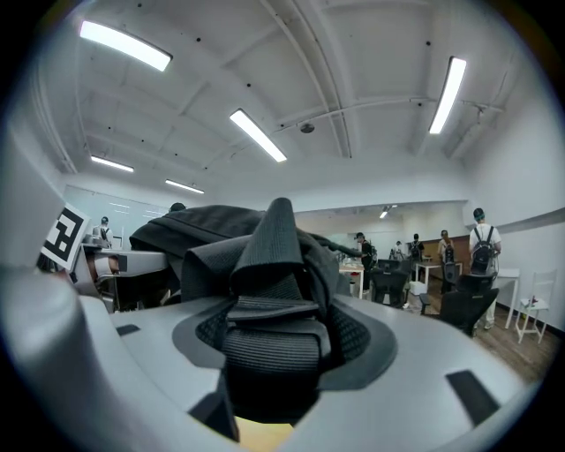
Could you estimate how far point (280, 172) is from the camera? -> That's 372.8 centimetres.
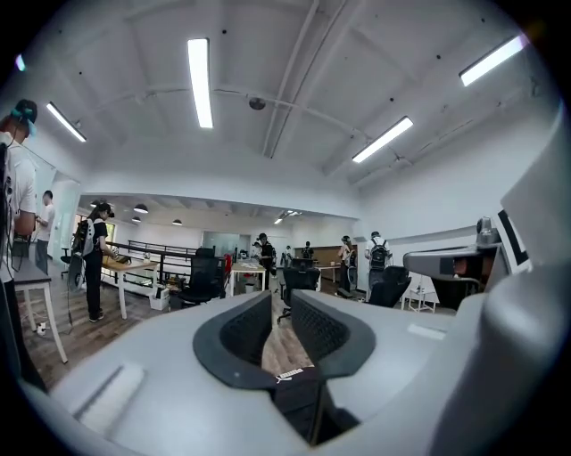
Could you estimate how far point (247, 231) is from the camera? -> That's 499.3 centimetres.
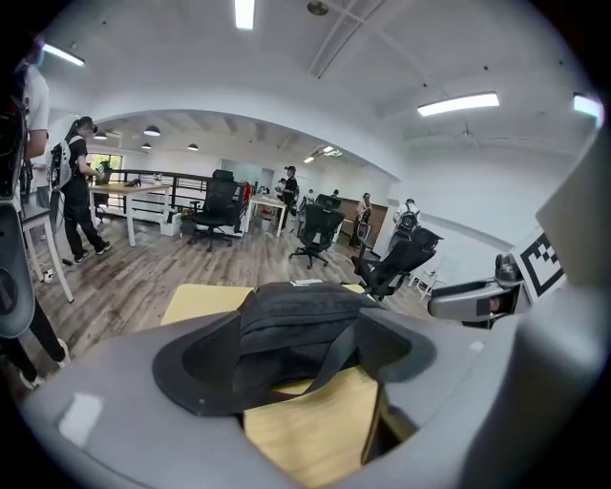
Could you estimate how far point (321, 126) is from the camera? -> That's 222.9 centimetres.
